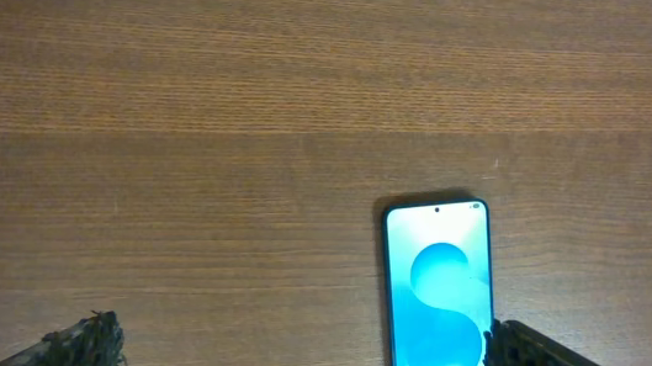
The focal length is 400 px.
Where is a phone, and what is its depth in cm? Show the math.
Position in the image: (438, 259)
Edge pixels: (389, 313), (492, 307)
Size in pixels = sqrt((492 - 389)**2 + (313 - 307)**2) = 103 px
Physical size ~ 7.5 cm
Depth = focal length * physical size / size in pixels = 400 * 7.5 / 103 = 29.1 cm
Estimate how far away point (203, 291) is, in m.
0.26
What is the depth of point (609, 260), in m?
0.31
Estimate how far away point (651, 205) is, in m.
0.31
